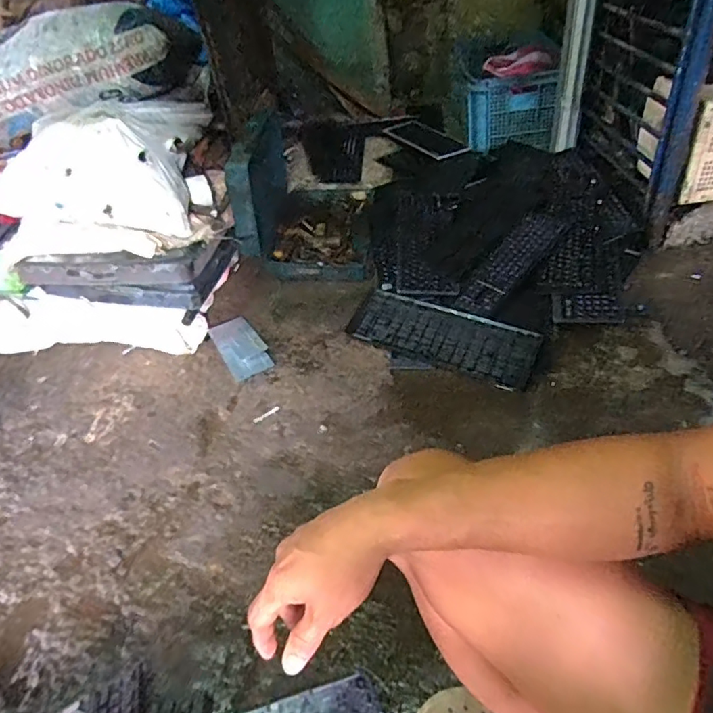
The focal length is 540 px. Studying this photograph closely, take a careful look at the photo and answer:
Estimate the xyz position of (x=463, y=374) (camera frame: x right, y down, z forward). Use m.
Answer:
(0.236, 0.034, 1.174)

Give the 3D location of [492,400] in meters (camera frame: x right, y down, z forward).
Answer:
(0.286, 0.087, 1.123)

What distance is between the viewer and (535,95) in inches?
67.28

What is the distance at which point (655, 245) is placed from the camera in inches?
54.71

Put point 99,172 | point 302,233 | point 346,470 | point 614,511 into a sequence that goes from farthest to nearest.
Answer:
point 302,233
point 99,172
point 346,470
point 614,511

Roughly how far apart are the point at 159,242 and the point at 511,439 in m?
0.85

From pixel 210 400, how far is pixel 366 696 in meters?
0.79

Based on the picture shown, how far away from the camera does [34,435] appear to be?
1220 mm

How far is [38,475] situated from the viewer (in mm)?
1135

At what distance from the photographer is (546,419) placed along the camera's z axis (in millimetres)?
1071

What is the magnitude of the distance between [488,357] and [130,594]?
2.644 ft

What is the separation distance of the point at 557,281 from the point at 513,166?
0.47m

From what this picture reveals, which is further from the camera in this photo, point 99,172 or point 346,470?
point 99,172

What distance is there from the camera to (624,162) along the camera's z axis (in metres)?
1.51

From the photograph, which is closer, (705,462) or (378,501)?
(705,462)

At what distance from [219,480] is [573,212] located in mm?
1119

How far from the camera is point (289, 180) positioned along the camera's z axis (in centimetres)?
184.2

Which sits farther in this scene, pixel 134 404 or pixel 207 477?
pixel 134 404

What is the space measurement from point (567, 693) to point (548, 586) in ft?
0.25

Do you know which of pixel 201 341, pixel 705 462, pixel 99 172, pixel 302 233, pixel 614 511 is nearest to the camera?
pixel 705 462

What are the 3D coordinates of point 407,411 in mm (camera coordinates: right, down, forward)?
(109, 109, 1131)

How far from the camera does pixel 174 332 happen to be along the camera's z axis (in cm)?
131.5

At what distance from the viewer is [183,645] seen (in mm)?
853
